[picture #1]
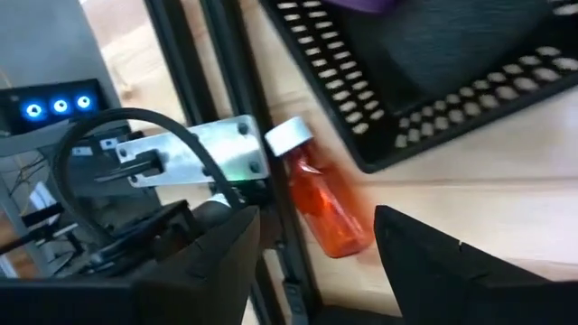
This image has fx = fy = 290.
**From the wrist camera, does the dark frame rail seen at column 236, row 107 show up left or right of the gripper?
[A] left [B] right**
A

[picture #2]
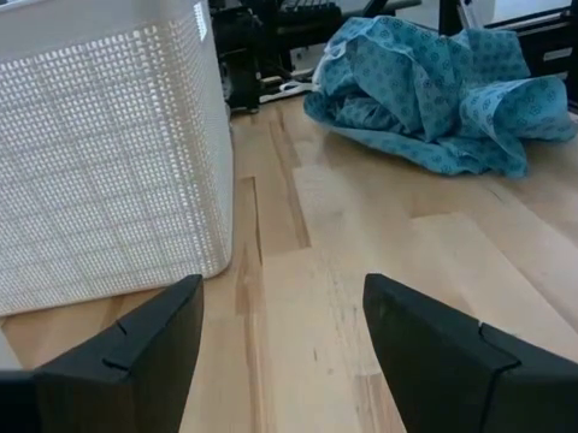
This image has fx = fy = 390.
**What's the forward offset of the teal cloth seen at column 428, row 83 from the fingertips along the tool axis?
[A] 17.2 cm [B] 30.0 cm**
B

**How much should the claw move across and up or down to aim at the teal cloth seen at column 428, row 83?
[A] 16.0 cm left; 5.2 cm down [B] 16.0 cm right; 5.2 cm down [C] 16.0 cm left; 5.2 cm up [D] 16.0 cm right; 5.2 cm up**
D

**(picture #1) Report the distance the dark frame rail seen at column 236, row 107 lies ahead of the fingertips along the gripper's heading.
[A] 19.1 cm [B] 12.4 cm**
B

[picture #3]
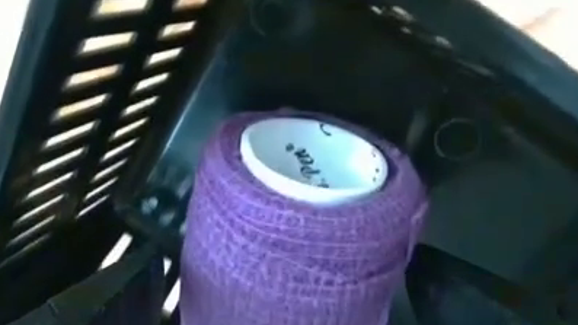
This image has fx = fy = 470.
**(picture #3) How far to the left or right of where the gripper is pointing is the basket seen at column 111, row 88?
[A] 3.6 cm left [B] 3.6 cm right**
A

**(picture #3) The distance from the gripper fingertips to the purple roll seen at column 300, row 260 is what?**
2.8 cm

